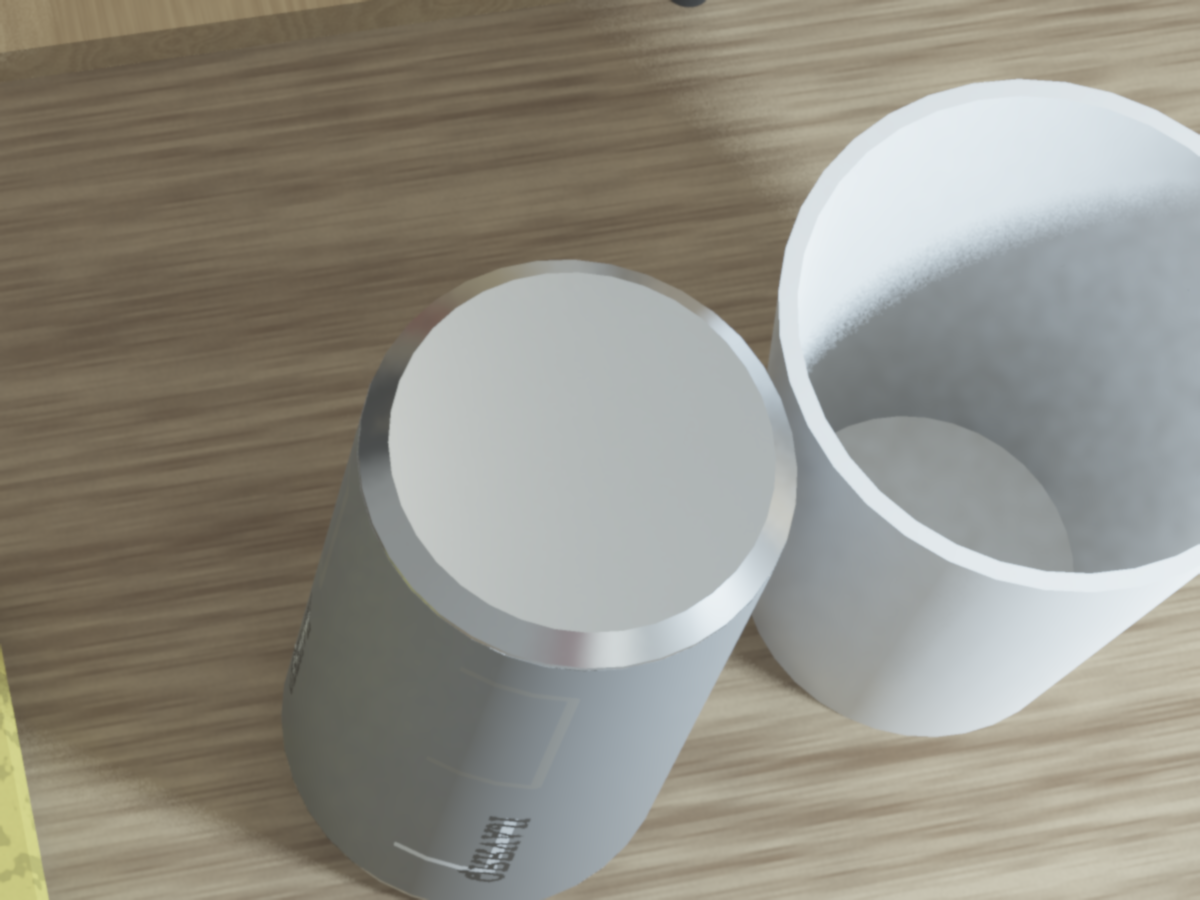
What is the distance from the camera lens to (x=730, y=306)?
86.6 centimetres

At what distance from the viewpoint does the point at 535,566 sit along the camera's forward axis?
70.7 centimetres

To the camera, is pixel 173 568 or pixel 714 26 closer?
pixel 173 568

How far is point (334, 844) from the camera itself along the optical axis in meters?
0.81

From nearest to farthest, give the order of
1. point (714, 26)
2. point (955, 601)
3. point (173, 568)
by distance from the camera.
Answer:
point (955, 601), point (173, 568), point (714, 26)

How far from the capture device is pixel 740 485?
71.8 cm

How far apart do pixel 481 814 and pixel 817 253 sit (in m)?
0.10

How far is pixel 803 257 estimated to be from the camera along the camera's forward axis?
2.485 ft

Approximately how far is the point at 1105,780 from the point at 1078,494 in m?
0.05

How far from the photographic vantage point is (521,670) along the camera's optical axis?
71.0 centimetres

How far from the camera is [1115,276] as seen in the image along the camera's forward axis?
2.654 ft

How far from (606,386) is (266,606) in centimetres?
12.9

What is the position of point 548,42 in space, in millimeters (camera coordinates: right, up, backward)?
(-9, 74, -882)

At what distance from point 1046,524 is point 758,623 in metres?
0.06

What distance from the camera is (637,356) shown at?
723 millimetres

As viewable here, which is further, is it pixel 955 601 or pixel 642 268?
pixel 642 268

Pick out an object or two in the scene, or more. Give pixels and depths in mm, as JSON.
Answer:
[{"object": "can", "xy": [532, 578], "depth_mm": 706}]

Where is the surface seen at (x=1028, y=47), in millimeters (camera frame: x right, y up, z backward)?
(79, 75, -898)
